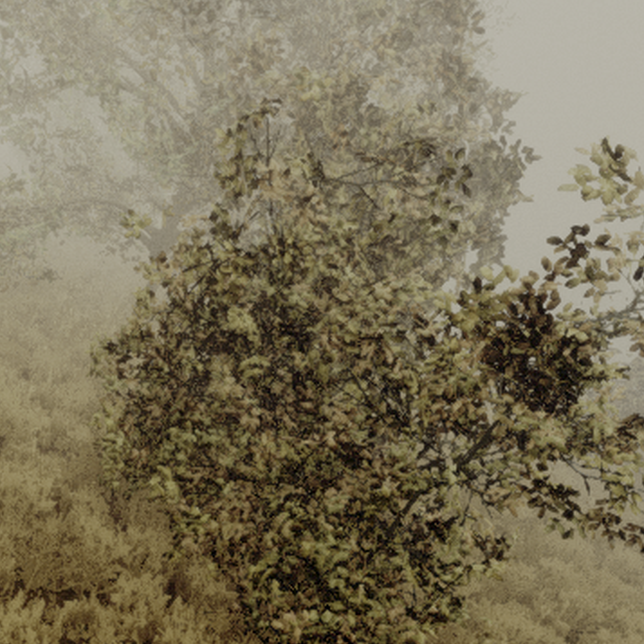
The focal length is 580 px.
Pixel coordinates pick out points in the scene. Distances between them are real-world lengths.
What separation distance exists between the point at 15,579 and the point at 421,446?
9.23 metres

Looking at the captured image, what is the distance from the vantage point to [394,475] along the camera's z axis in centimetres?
333

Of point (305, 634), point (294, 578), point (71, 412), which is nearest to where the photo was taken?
point (305, 634)

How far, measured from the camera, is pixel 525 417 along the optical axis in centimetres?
300

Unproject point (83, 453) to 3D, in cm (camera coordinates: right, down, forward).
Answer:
(-269, 150, 605)

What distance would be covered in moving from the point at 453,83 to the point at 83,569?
6493 mm

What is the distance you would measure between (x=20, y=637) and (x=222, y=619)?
1.58m

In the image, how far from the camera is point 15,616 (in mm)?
3556

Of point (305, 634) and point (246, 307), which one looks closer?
point (305, 634)

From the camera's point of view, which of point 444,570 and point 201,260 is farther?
point 201,260

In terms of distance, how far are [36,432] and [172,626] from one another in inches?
148

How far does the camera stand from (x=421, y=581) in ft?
13.1

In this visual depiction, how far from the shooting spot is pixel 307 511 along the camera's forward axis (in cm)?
403

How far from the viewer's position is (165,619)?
4.50 meters

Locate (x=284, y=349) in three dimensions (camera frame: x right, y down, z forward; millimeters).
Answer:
(-327, 238, 4594)

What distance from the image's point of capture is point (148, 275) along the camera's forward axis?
4.64 metres

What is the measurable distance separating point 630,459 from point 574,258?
132 centimetres

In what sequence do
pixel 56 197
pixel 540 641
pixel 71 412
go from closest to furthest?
pixel 540 641
pixel 71 412
pixel 56 197

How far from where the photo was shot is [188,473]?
426 cm

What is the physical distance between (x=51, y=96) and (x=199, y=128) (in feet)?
14.5

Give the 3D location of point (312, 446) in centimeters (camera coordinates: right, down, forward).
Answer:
(-7, 80, 362)

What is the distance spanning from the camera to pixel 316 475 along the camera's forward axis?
4.11m

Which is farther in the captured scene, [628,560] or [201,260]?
[628,560]
